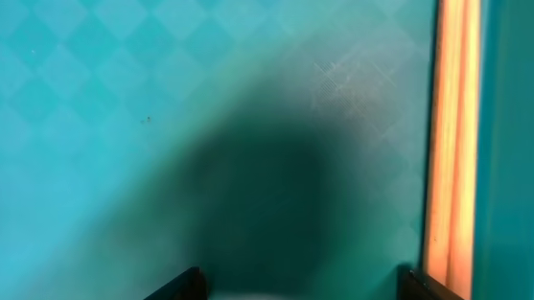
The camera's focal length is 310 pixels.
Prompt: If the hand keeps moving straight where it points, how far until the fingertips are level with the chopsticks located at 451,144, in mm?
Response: Close to 16 mm.

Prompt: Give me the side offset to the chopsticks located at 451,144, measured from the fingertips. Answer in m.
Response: Probably 0.044 m to the right.

